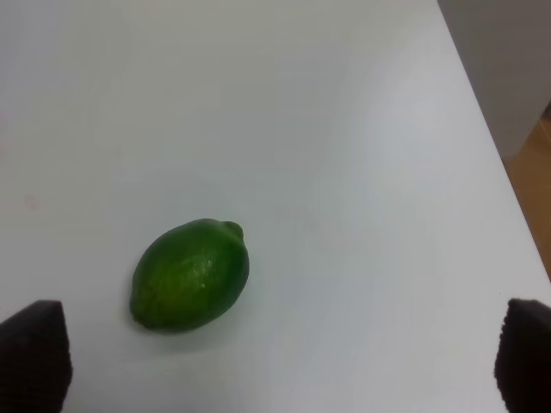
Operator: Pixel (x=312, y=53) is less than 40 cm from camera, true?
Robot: No
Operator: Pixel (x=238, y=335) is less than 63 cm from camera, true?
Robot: Yes
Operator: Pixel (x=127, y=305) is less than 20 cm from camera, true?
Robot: No
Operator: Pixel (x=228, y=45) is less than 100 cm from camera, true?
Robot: Yes
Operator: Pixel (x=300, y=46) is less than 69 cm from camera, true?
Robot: Yes
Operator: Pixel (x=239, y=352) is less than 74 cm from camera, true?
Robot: Yes
